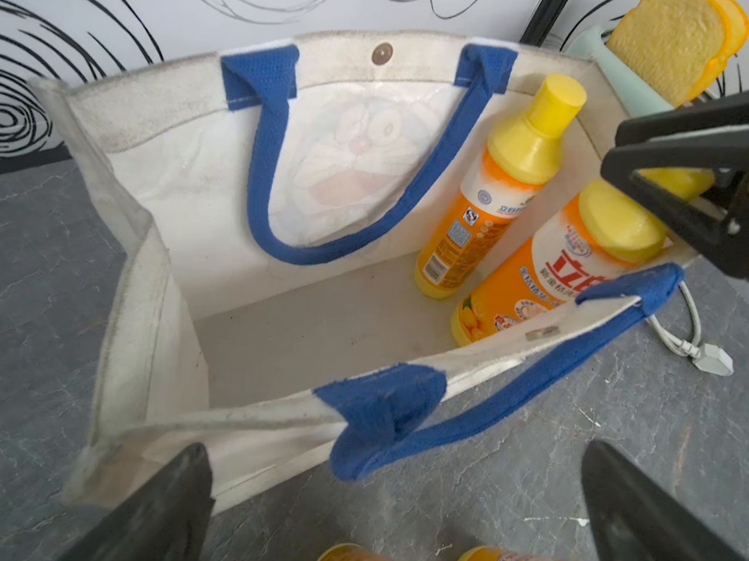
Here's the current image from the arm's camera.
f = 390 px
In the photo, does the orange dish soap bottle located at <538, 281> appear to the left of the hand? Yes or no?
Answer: no
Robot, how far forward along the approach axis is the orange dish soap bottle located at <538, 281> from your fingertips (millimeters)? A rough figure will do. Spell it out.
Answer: one hundred sixty-seven millimetres
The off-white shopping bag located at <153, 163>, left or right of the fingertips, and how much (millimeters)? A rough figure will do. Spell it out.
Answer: left: one hundred twelve millimetres
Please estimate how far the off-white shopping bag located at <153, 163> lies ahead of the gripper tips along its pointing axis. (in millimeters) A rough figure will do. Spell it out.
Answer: one hundred fifteen millimetres
